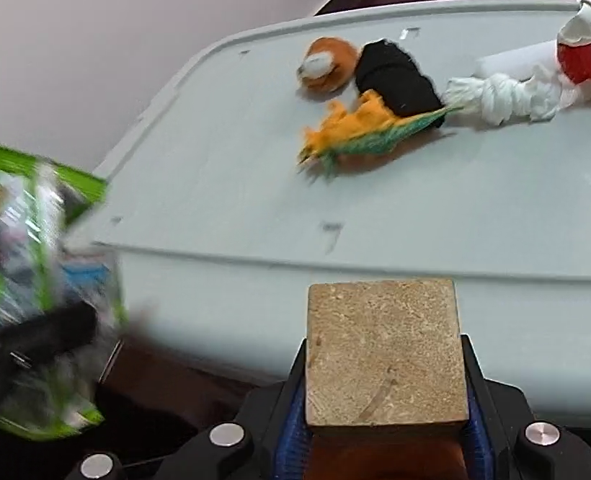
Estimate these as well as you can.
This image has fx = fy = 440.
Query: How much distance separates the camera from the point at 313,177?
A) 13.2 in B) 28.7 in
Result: A) 13.2 in
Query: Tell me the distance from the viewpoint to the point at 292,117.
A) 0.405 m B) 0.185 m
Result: A) 0.405 m
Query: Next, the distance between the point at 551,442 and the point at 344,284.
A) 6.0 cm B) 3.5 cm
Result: A) 6.0 cm
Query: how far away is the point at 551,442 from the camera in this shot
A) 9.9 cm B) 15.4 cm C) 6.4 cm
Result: C) 6.4 cm
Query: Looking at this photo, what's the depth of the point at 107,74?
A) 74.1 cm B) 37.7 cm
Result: A) 74.1 cm
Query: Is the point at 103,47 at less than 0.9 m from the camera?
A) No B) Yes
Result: B) Yes
